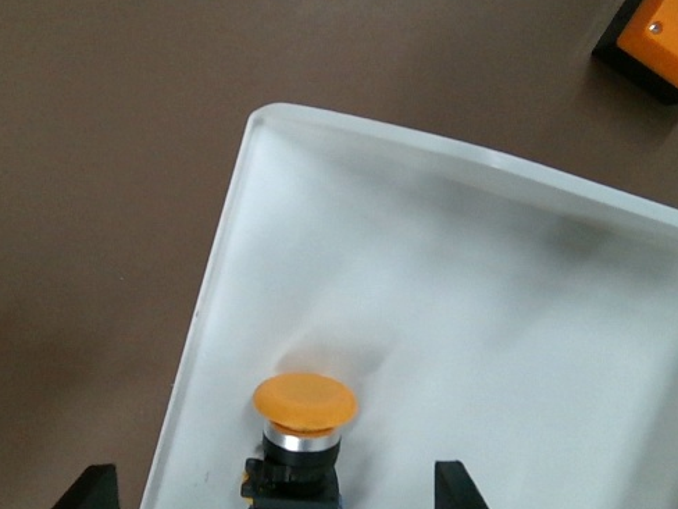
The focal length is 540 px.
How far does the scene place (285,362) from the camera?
0.226 metres

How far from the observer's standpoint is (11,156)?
395 millimetres

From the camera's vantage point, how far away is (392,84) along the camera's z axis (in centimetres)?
41.2

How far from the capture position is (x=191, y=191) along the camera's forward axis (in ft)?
1.347

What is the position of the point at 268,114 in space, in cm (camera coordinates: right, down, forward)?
(-2.7, -5.2, 20.2)

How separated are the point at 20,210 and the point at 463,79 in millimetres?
353

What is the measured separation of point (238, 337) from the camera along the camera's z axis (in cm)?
22.1

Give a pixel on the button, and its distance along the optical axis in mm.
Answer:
(300,477), 204 mm

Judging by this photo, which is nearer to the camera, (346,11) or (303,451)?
(303,451)

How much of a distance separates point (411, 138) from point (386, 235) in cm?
6.8

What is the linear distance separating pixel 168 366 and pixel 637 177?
404 millimetres

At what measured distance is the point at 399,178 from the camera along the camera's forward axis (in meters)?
0.219

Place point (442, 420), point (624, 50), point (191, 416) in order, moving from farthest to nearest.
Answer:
1. point (624, 50)
2. point (442, 420)
3. point (191, 416)

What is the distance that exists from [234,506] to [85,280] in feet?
0.836

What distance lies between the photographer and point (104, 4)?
0.386m

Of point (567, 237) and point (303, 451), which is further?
point (567, 237)

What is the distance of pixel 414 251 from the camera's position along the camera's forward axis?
23.1 cm

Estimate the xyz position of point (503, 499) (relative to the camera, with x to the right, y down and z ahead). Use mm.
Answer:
(76, 114, 248)
